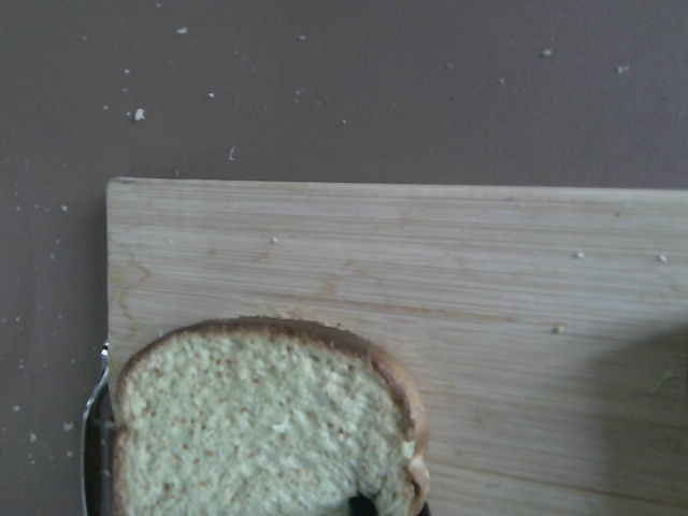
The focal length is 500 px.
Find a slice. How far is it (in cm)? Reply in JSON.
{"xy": [263, 419], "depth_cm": 15.5}
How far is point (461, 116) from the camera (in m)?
0.167
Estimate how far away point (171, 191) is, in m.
0.179
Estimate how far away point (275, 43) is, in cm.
18.3
